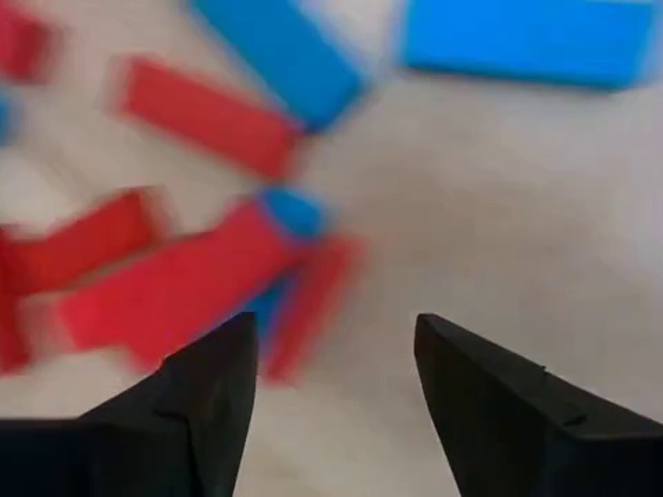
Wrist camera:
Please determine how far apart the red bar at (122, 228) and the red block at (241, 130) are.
Approximately 7.0 centimeters.
